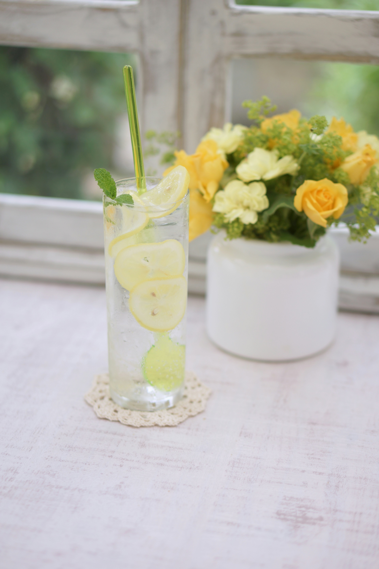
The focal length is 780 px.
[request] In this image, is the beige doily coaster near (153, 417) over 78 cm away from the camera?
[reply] no
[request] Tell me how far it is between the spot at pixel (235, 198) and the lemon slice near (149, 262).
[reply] approx. 9.9 cm
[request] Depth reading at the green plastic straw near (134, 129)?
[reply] approx. 52.6 cm
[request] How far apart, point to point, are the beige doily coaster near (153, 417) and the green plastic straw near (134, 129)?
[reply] approx. 20.3 cm
